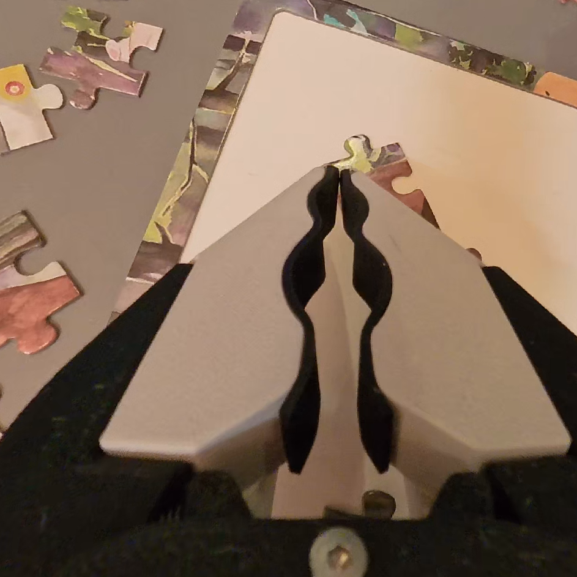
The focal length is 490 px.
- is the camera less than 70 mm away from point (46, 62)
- No.
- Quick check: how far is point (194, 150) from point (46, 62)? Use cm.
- Around 6.0 cm.
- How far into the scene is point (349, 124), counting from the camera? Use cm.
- Around 18.0 cm.
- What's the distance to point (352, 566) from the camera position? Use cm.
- Around 5.6 cm.
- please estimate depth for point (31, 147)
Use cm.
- Around 16.7 cm.
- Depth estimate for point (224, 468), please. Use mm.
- Around 70 mm.
